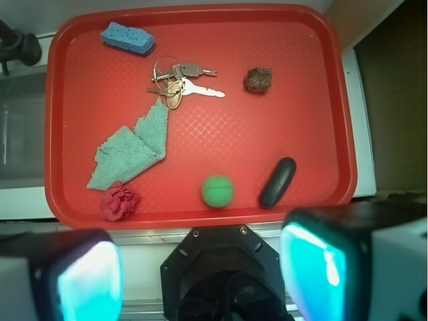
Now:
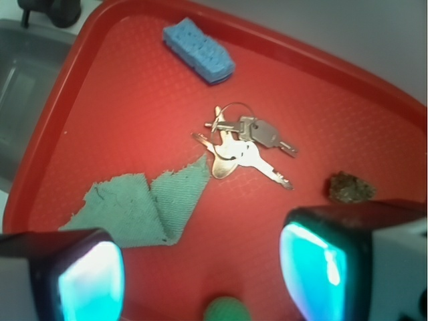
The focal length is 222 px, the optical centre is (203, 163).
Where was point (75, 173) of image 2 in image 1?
[82, 147]
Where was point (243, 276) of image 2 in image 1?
[217, 162]
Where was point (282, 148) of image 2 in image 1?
[206, 73]
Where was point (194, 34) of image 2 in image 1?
[120, 29]
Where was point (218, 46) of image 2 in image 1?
[138, 29]
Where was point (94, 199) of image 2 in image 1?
[102, 157]
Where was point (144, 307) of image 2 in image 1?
[163, 211]
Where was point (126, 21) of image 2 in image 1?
[74, 41]
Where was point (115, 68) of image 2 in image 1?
[80, 73]
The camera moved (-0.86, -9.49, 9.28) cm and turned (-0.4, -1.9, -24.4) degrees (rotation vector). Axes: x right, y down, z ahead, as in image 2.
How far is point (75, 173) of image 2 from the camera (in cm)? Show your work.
Match in image 1: (82, 147)
Lens distortion: small
With the camera's turn undone = (82, 147) rotated by (0.4, 1.9, 24.4) degrees = (108, 99)
Shift in y = 99 - 173 = -74 px
Pixels from centre = 99 - 163 = -64 px
Depth = (focal length × move down - pixels from centre × move ahead) / shift = (222 × (-9.49) - (-64) × 9.28) / (-74) = (-2106.78 - (-593.92)) / (-74) = -1512.86 / (-74) = 20.4 cm
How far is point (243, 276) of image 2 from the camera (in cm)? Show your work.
Match in image 1: (217, 162)
Lens distortion: small
With the camera's turn undone = (217, 162) rotated by (0.4, 1.9, 24.4) degrees = (224, 168)
Shift in y = 168 - 276 = -108 px
Pixels from centre = 168 - 163 = 5 px
Depth = (focal length × move down - pixels from centre × move ahead) / shift = (222 × (-9.49) - 5 × 9.28) / (-108) = (-2106.78 - 46.4) / (-108) = -2153.18 / (-108) = 19.9 cm
